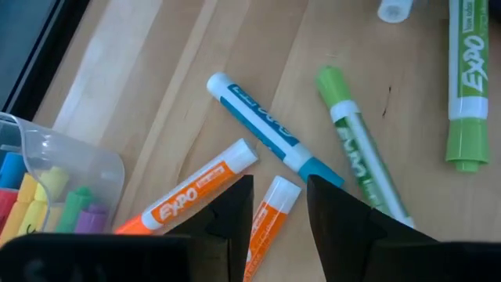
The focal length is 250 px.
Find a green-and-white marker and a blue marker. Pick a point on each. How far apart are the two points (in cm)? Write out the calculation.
Green-and-white marker: pixel (368, 165), depth ≈ 14.4 cm
Blue marker: pixel (244, 108), depth ≈ 16.9 cm
Offset in the image plane ≈ 8.0 cm
Depth offset = 16.9 - 14.4 = 2.5 cm
Straight-line distance = √(offset in the image plane² + depth offset²) = √(8.0² + 2.5²) = 8.4 cm
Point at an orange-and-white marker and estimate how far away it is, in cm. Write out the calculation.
Position in the image: (237, 157)
Opposite edges: (179, 184), (194, 204)
Size in pixels = √((194 - 179)² + (204 - 184)²) = 25 px
True size ≈ 1.8 cm
Distance = focal length × true size / size in pixels = 250 × 1.8 / 25 = 18.0 cm
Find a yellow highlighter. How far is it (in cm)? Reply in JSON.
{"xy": [28, 185], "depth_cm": 21.0}
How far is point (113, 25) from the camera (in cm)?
25.5
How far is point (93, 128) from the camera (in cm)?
23.0
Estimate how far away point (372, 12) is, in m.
0.180
